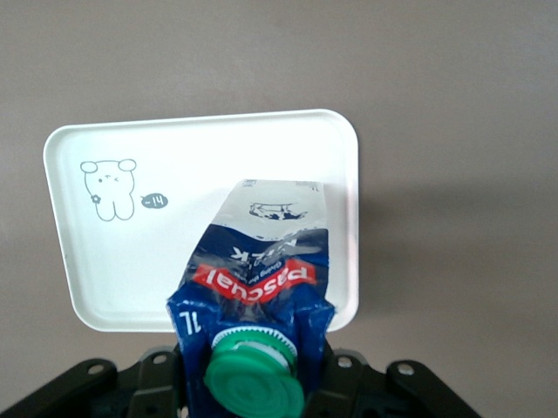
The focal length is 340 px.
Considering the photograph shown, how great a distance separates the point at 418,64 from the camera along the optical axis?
298mm

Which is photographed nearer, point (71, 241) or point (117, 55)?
point (117, 55)

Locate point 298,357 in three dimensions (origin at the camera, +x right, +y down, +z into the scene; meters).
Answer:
(0.007, 0.056, 0.128)

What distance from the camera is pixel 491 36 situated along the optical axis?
11.36 inches

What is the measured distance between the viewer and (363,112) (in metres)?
0.310

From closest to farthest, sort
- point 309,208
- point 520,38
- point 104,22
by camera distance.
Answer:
point 309,208 < point 520,38 < point 104,22

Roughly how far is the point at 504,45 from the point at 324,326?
30.3 cm

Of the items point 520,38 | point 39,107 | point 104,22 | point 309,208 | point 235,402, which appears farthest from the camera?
point 39,107

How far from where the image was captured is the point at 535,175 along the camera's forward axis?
12.14 inches

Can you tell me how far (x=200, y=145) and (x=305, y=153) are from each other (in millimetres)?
101

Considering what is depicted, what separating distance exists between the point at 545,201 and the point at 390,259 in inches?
5.96

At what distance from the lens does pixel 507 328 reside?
1.116ft

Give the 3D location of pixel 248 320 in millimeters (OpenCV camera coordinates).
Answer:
(-12, 41, 125)

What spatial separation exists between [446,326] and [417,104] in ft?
0.742

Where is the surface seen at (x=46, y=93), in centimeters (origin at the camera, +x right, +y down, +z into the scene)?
(-23.3, -11.6, 33.2)

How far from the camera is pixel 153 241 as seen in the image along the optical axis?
1.157 ft

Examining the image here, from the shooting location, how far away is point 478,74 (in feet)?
0.970

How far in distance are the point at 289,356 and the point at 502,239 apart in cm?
29.2

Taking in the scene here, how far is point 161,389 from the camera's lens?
10.0cm

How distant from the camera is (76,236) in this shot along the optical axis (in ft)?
1.173

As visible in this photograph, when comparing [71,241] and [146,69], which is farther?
[71,241]

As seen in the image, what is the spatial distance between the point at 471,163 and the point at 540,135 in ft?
0.207
